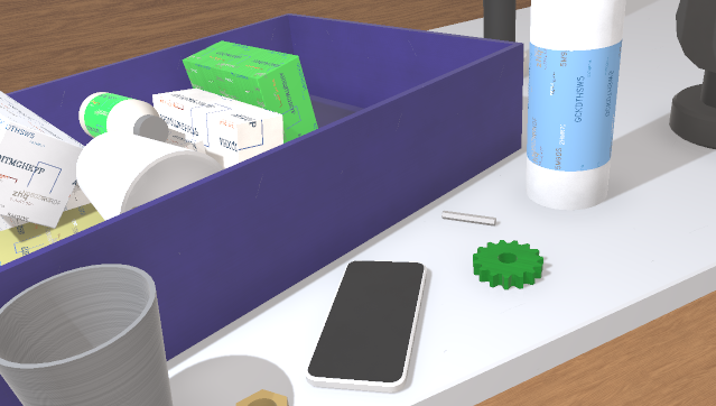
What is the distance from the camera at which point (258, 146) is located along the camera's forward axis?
26.62 inches

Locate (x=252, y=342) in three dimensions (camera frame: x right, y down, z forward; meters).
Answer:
(-0.078, 0.104, 0.470)

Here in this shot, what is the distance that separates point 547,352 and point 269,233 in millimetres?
223

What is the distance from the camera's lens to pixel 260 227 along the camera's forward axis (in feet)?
1.596

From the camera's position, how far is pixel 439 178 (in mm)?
630

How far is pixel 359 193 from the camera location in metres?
0.554

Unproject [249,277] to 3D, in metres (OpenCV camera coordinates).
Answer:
(-0.085, 0.058, 0.493)

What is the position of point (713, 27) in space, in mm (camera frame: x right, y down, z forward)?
(355, -175, 637)

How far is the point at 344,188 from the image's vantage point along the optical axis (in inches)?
21.24

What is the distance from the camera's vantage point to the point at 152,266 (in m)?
0.430

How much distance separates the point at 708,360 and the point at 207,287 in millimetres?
1443

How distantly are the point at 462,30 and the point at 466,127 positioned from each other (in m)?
0.640

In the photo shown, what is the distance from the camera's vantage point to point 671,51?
0.977m

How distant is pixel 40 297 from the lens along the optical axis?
37.0cm

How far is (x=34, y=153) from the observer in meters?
0.482
